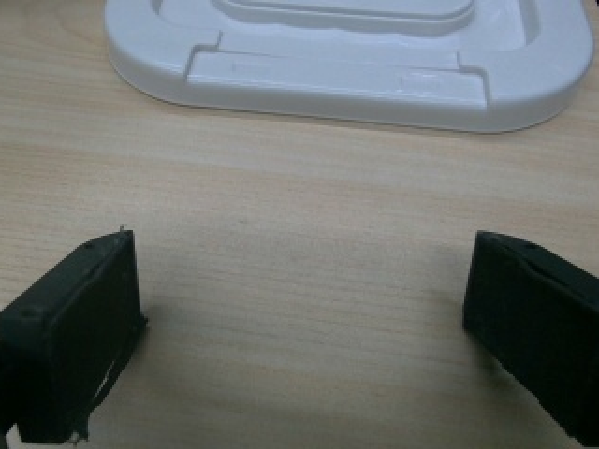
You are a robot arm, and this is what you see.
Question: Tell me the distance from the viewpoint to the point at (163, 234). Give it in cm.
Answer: I'd estimate 10.9 centimeters.

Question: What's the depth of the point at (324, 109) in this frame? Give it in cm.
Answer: Depth: 13.0 centimeters.

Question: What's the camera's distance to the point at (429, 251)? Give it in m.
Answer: The depth is 0.112 meters.

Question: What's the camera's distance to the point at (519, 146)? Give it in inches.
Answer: It's 5.2 inches away.

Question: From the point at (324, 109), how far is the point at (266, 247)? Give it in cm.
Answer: About 5.0 centimeters.

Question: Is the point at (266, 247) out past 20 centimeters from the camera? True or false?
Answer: False.

